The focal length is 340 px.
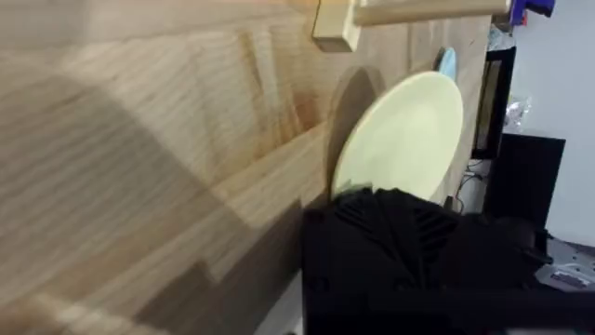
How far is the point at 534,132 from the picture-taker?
86.40 inches

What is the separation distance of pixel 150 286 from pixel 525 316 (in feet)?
0.360

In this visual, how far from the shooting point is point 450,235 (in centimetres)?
15.1

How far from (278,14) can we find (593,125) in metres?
2.631

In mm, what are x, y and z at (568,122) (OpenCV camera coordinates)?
(1694, -301, 2094)

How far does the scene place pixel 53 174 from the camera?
69mm

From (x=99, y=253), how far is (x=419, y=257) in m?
0.115

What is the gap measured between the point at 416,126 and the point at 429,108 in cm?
1.3

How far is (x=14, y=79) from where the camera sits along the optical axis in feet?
0.202

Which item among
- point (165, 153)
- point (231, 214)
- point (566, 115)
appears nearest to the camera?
point (165, 153)

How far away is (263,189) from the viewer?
133 millimetres

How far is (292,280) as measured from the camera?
0.547ft

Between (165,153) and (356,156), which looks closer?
(165,153)

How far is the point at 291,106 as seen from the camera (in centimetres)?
14.1

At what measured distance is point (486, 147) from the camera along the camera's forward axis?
4.273 feet

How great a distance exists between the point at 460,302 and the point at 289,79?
100 millimetres

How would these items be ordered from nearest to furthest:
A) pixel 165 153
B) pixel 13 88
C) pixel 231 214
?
1. pixel 13 88
2. pixel 165 153
3. pixel 231 214

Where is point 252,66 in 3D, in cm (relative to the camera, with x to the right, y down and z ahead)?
(-1.5, -3.6, 11.6)

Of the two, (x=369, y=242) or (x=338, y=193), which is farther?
(x=338, y=193)

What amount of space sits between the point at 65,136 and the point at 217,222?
0.054 meters

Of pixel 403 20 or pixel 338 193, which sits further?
pixel 338 193

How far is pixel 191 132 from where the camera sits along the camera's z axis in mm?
99

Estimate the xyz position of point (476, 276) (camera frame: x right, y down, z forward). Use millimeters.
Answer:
(69, 40, 129)
